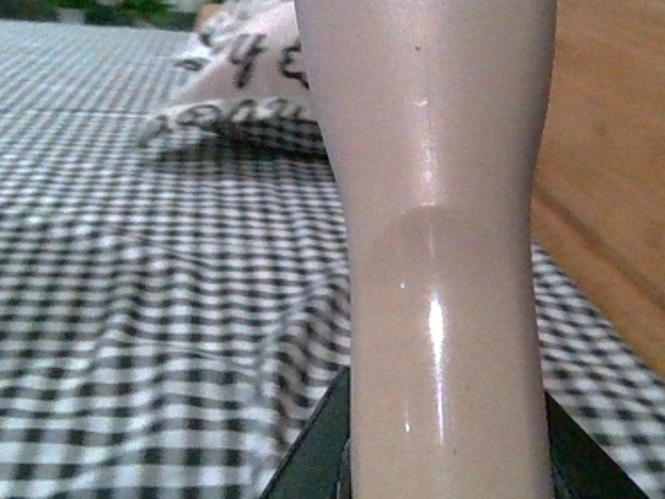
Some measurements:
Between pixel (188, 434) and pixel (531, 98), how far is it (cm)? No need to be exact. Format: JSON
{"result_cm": 35}

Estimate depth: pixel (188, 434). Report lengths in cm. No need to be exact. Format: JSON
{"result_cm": 40}

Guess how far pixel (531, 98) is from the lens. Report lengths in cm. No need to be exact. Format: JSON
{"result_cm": 9}

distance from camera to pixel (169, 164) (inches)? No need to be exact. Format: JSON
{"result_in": 32}

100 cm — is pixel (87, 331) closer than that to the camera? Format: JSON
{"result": true}

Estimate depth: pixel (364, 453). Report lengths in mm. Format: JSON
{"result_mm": 75}

